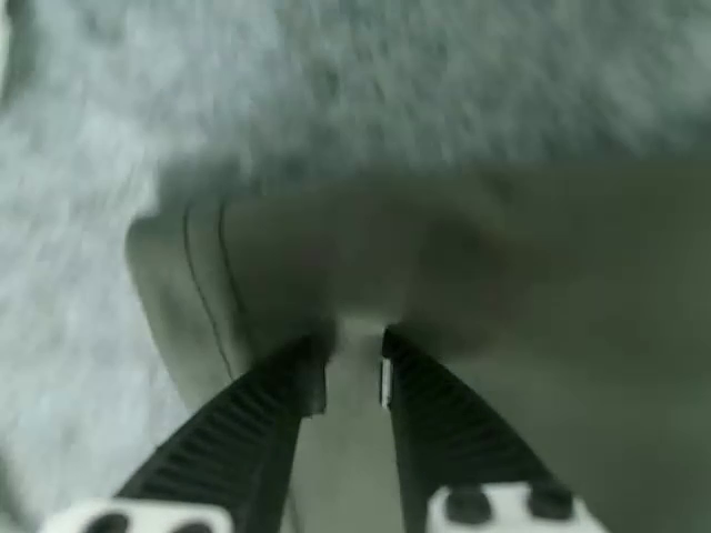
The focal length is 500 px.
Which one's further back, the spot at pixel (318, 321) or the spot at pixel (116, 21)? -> spot at pixel (318, 321)
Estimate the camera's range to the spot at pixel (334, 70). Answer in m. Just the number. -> 0.101
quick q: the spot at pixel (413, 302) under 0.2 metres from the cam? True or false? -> True
